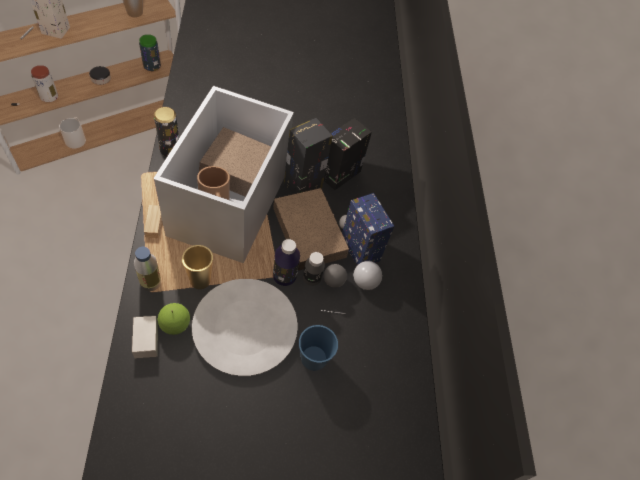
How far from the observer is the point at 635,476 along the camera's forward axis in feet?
6.962

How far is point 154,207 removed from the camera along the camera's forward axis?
1.366 meters

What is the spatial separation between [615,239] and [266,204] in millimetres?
2053

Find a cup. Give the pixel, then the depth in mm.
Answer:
[198,261], 1276 mm

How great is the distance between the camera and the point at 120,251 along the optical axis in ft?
7.769

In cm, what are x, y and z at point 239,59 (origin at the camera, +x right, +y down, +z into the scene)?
(-24.3, -54.5, 171.4)

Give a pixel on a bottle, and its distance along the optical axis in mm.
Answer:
[313, 269], 1273 mm

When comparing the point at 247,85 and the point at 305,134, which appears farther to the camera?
the point at 247,85

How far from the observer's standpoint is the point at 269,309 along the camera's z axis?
127.9cm

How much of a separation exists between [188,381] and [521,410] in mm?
652

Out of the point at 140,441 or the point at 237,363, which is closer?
the point at 140,441

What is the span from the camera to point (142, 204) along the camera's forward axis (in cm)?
139.5

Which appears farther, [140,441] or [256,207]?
[256,207]

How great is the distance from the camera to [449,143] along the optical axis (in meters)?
1.332

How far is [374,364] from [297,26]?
114.2 centimetres

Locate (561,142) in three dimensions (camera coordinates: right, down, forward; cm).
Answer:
(129.1, -52.1, 303.3)

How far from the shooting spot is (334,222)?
4.541 ft

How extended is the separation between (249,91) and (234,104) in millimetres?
320

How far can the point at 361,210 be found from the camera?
127.0cm
